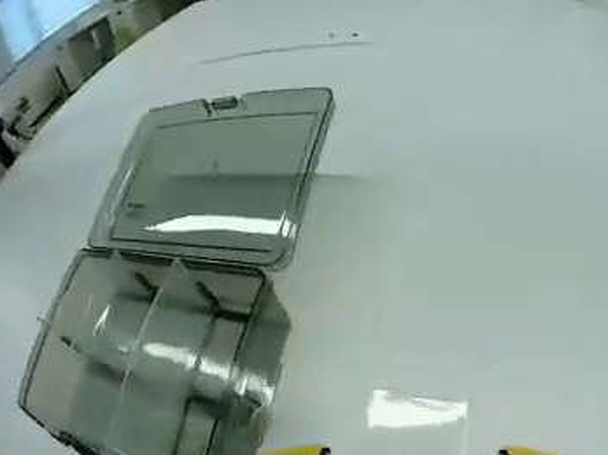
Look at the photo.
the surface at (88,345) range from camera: 228 mm.
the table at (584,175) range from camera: 220 mm.
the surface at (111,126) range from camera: 485 mm.
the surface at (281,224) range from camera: 186 mm.
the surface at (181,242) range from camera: 209 mm.
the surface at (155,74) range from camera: 590 mm.
